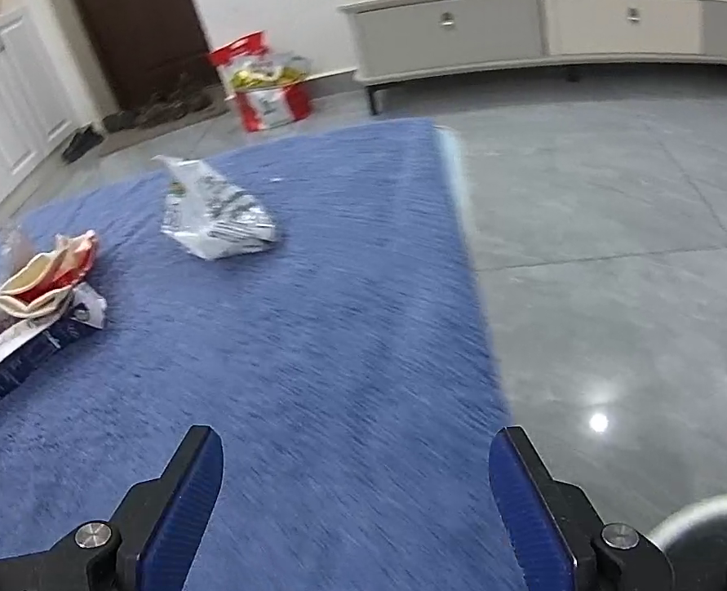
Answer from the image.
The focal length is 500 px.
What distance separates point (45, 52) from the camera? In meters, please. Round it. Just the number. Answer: 2.14
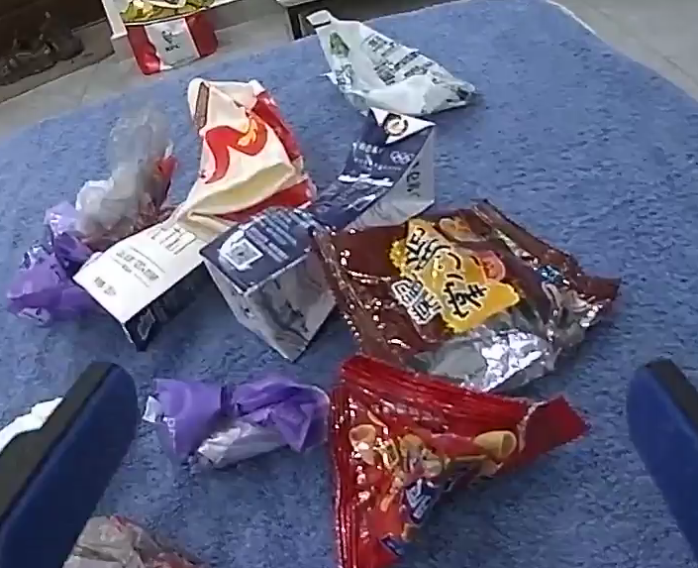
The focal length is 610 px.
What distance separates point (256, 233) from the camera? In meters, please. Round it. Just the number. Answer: 0.29
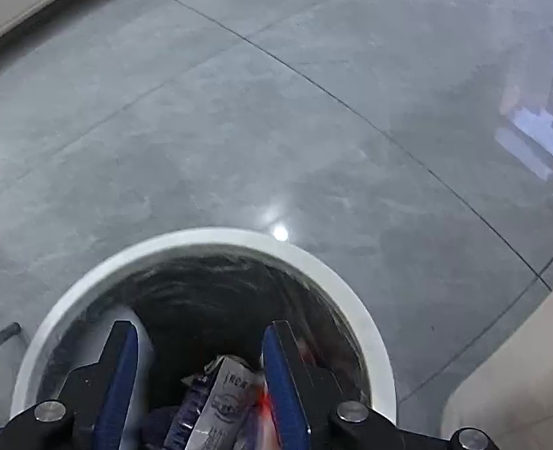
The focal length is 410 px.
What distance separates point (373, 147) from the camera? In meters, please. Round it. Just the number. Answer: 0.64
